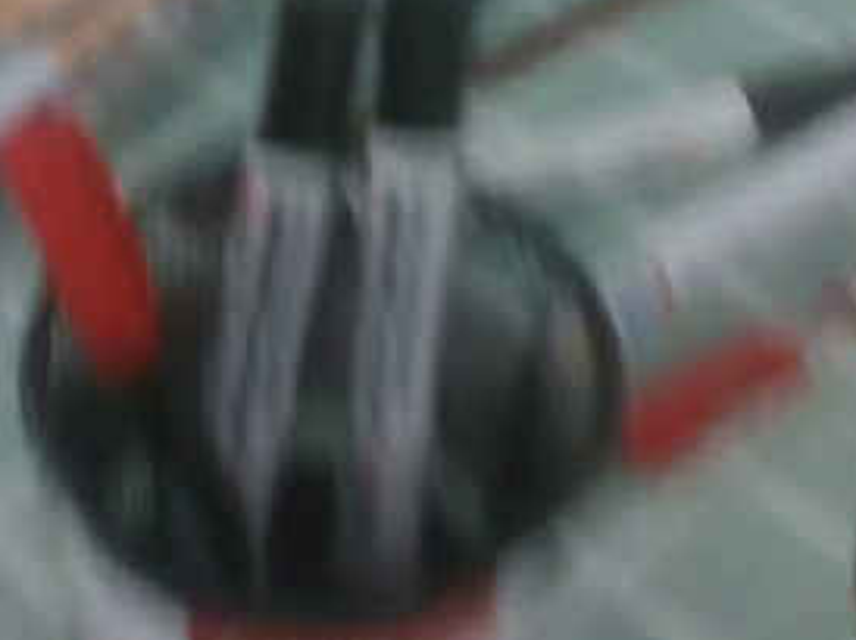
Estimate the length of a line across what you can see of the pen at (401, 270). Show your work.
Physical size ≈ 1.3 cm
Endpoints: (360, 267), (447, 274)
Apparent size = √((447 - 360)² + (274 - 267)²) = 87 px
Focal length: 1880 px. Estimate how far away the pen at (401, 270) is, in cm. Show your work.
Distance from the camera = focal length × physical size / apparent size = 1880 × 1.3 / 87 = 28.1 cm
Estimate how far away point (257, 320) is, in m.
0.293
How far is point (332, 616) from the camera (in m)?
0.287
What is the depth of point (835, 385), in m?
0.406
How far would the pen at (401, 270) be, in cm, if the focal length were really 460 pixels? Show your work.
Distance from the camera = focal length × physical size / apparent size = 460 × 1.3 / 87 = 6.9 cm
